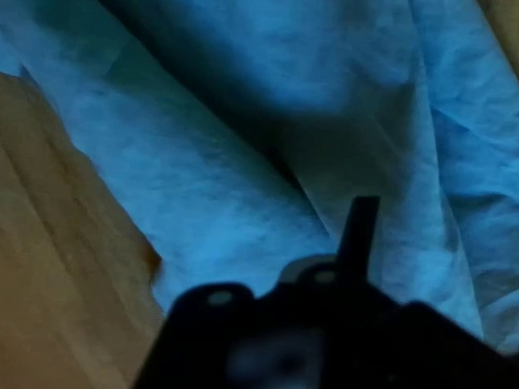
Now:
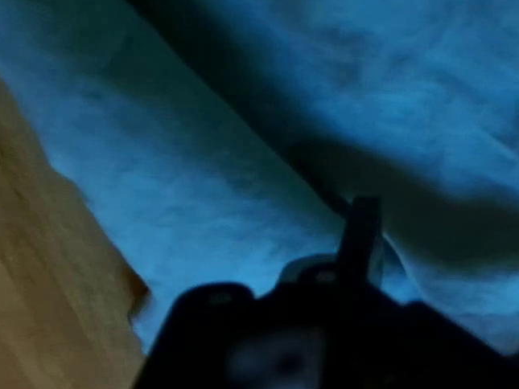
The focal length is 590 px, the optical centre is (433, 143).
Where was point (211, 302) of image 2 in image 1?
on the gripper
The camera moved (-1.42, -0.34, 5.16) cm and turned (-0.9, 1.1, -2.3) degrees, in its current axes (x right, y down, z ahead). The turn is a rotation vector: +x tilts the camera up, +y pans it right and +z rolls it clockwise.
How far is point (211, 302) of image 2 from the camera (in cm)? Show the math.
Same point in image 1: it moves with the camera, so can't triangulate
Depth ≈ 10.4 cm
